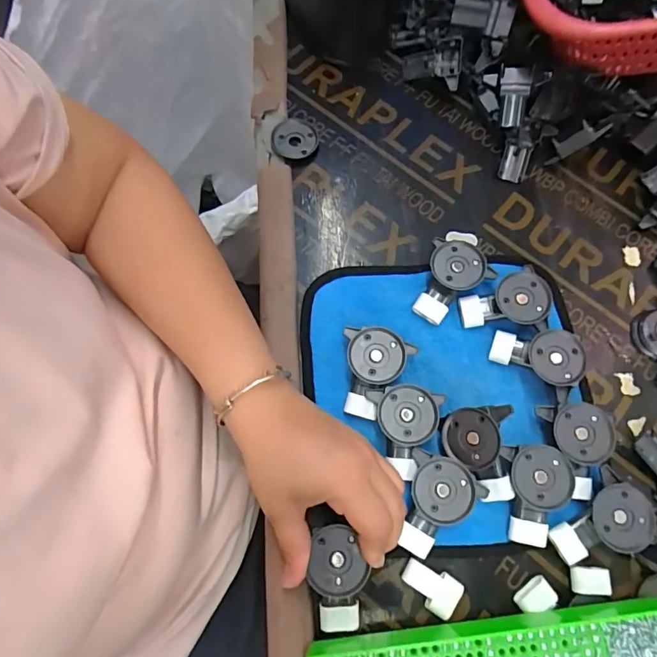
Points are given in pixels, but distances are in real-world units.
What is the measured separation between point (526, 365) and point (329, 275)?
6.69 inches

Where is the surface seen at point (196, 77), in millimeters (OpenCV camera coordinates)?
(-219, -417, 793)

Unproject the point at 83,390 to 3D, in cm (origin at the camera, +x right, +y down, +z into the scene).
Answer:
(-12.8, 3.3, 24.7)

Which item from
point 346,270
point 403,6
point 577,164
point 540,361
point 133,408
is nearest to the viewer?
point 133,408

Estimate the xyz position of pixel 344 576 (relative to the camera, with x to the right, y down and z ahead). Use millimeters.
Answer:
(11, 159, 293)

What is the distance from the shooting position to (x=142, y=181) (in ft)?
1.060

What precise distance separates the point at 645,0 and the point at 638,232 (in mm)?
179

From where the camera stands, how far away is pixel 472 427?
32.0 cm

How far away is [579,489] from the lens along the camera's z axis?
32.0 cm

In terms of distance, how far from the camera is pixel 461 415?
0.324m

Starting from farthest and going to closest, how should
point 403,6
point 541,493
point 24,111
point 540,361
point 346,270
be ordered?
point 403,6
point 346,270
point 540,361
point 541,493
point 24,111

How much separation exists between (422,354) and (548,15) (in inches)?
11.54

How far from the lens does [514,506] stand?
12.46 inches

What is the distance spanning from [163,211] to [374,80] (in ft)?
0.875

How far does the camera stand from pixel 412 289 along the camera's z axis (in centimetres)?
38.1

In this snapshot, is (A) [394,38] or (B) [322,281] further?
(A) [394,38]

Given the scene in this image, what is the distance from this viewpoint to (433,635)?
29.4 centimetres

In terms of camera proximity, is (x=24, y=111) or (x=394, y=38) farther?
(x=394, y=38)

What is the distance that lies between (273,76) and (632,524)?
47.5 centimetres

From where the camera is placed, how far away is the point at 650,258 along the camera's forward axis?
399mm

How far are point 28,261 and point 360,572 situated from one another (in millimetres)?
262

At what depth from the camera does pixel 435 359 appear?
0.369 m

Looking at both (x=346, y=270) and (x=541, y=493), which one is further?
(x=346, y=270)
